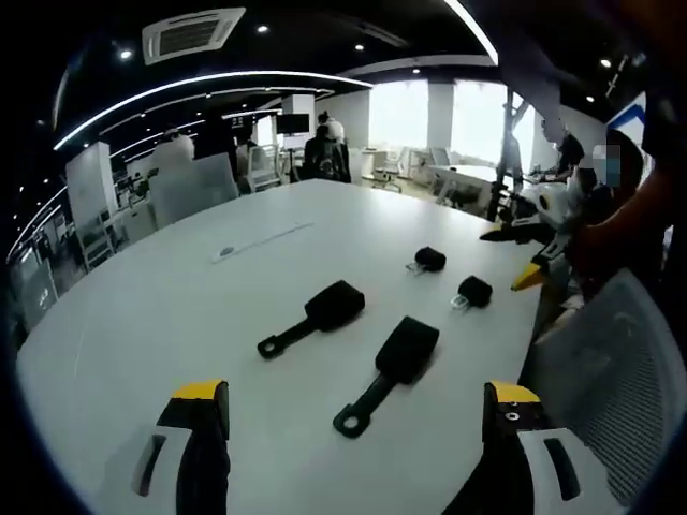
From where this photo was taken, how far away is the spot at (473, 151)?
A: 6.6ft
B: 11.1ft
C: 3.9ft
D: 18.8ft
B
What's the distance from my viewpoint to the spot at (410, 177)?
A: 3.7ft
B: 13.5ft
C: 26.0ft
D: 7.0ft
B
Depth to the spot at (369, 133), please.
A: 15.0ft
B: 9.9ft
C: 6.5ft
A
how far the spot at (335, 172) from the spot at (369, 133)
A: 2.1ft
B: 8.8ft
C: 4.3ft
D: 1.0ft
B
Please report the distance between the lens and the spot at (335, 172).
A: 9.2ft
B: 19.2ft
A
